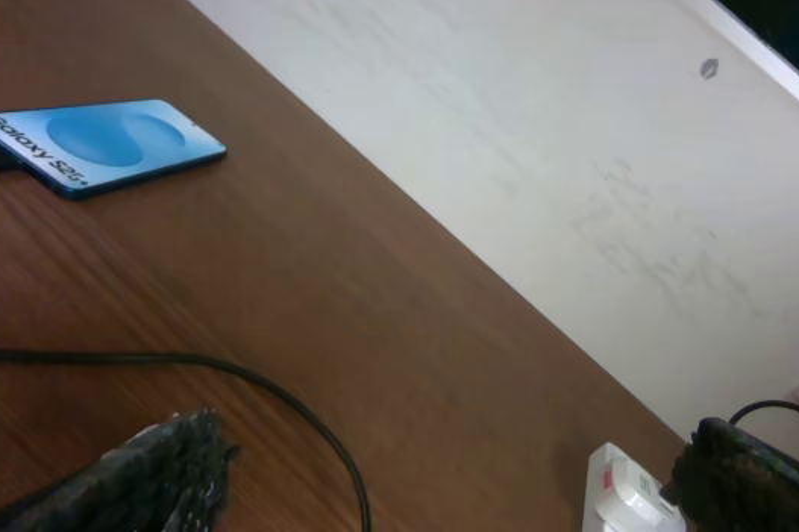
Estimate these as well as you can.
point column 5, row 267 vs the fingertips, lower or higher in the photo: higher
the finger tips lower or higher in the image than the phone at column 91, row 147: lower
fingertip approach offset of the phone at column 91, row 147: 10 in
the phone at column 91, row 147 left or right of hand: left
